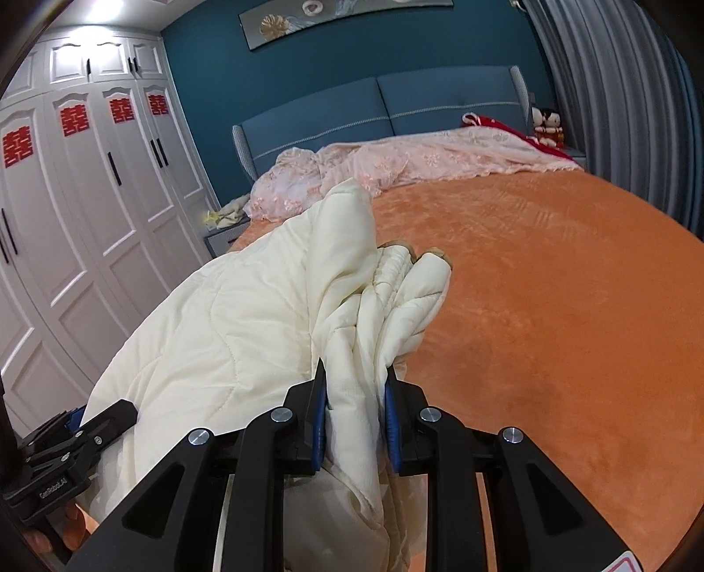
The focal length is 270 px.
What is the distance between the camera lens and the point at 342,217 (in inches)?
5.46

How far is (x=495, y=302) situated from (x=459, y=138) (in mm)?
1097

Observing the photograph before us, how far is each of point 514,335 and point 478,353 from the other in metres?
0.067

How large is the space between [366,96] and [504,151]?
2.897ft

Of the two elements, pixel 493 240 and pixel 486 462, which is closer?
pixel 486 462

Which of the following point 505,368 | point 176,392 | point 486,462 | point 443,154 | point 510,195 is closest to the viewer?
point 486,462

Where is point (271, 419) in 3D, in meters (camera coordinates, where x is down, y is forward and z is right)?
(0.038, 0.077, -0.026)

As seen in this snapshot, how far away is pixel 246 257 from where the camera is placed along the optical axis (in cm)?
18.7

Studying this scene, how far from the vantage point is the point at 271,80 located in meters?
1.330

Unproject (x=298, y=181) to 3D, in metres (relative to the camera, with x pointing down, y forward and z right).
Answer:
(-0.564, 1.247, -0.276)

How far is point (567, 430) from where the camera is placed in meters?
0.212

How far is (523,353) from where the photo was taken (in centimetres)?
32.1

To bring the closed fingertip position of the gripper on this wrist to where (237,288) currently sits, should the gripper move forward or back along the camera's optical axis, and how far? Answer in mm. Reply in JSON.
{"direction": "forward", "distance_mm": 36}

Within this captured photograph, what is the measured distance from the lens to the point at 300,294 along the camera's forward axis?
0.148 m

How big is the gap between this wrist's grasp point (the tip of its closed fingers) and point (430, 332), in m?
0.307

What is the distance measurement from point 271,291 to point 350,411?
0.091 metres

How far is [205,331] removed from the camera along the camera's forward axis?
0.485 ft

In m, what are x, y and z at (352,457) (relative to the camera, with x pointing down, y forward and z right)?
(0.054, 0.081, -0.001)

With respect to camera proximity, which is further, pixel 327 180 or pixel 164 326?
pixel 327 180

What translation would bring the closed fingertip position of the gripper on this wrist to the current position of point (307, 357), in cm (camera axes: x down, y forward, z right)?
(-0.6, 0.2, -2.5)

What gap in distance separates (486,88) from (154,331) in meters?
1.942

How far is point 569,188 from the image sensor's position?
2.416 feet

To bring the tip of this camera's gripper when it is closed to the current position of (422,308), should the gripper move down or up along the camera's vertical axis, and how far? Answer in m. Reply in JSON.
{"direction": "up", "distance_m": 0.031}

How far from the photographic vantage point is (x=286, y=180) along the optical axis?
1.272 metres

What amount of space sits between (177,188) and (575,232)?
82.44 inches

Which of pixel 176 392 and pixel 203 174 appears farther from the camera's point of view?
pixel 203 174

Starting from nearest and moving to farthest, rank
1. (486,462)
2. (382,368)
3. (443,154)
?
(486,462)
(382,368)
(443,154)
